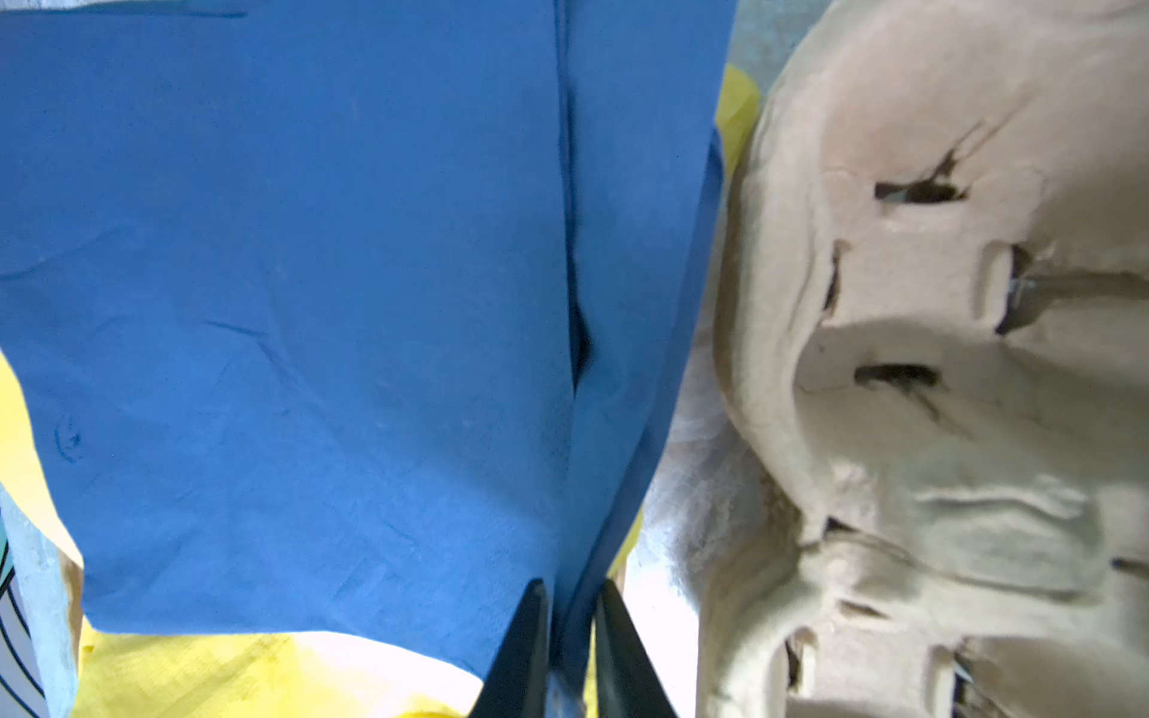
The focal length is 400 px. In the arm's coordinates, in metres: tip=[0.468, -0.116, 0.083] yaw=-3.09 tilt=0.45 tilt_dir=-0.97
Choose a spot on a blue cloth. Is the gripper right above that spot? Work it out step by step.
Blue cloth: pixel (305, 215)
Going straight down, the gripper lands at: (568, 586)
Offset right in the image ≈ -0.079 m
Offset up in the image ≈ 0.090 m
Image right, in the arm's axes = (cos(yaw), sin(yaw)) = (cos(-3.09), sin(-3.09)) = (-0.999, -0.052)
Image up, in the arm's axes = (-sin(yaw), cos(yaw)) = (0.052, -0.999)
Move = offset right × image right + offset up × image up = -0.079 × (-0.999, -0.052) + 0.090 × (0.052, -0.999) = (0.084, -0.086) m
Target = tip + move = (0.468, -0.116) + (0.084, -0.086) = (0.552, -0.202) m
Distance to move = √(0.084² + (-0.086)²) = 0.120 m
Lined up (within 0.02 m)? 0.120 ≥ 0.02, so no
